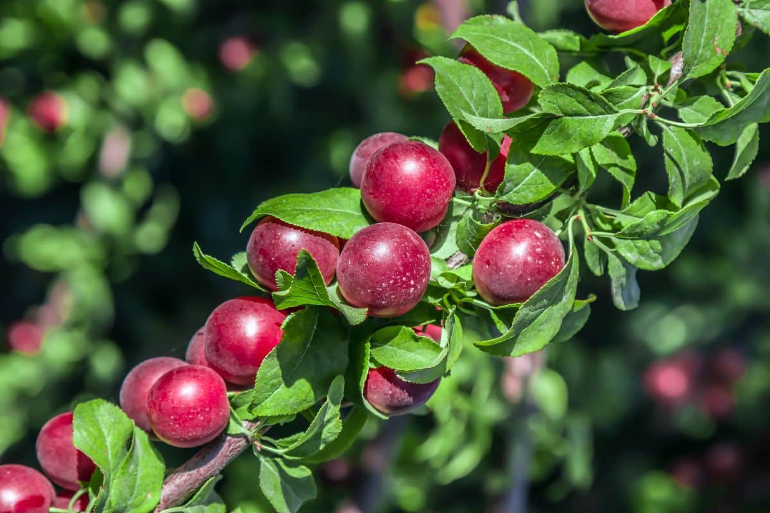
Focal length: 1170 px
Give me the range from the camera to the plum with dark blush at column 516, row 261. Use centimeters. 37
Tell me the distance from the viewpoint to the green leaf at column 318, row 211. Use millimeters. 386
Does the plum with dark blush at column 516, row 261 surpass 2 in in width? No.
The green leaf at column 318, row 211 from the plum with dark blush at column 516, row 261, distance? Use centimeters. 7
